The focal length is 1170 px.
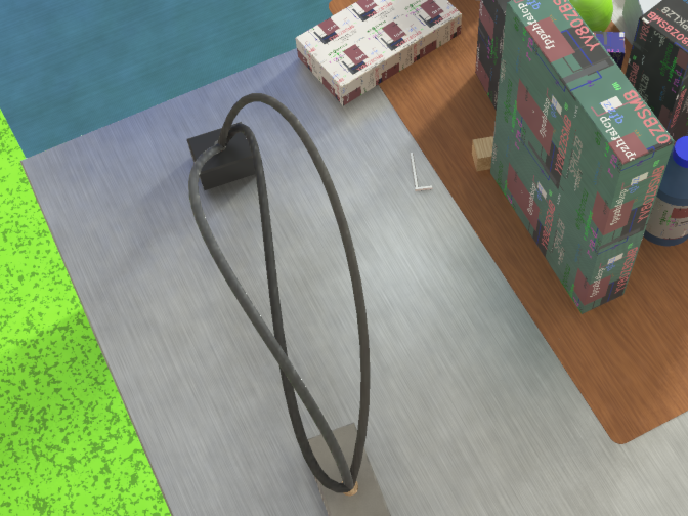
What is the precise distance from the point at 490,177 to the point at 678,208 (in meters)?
0.221

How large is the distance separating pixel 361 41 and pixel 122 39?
513 millimetres

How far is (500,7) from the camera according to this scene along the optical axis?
4.020 ft

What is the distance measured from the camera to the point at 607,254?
44.32 inches

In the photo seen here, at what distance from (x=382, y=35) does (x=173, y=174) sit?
11.61 inches

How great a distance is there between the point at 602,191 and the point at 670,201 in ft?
0.580

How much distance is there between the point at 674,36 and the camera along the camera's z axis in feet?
3.780

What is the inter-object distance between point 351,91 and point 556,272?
0.325 meters

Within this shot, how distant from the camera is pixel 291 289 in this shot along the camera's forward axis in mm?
1263

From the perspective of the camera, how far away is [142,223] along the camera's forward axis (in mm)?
1314

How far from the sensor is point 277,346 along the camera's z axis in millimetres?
961

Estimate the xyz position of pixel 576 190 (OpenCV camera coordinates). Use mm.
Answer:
(220, -63, 1100)

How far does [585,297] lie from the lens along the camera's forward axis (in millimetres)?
1196

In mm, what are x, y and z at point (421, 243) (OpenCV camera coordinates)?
(85, -16, 1282)

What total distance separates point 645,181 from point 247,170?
48.0 centimetres

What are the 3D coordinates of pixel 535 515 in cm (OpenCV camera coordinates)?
(18.6, 24.9, 112.7)

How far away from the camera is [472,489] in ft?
3.749

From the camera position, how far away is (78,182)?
1346 millimetres
